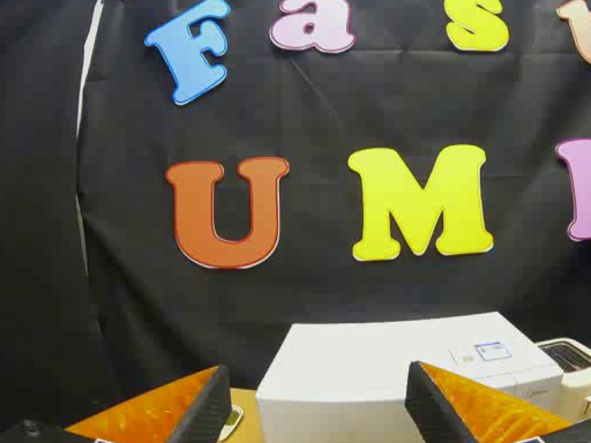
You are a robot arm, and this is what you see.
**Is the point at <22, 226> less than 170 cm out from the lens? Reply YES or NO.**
YES.

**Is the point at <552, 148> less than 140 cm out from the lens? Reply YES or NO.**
YES.

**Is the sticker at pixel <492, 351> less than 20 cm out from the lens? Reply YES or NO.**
NO.

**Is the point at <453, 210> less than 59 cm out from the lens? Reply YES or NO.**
NO.

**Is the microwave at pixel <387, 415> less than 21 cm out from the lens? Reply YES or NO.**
NO.

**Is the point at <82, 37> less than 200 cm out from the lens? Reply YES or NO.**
YES.

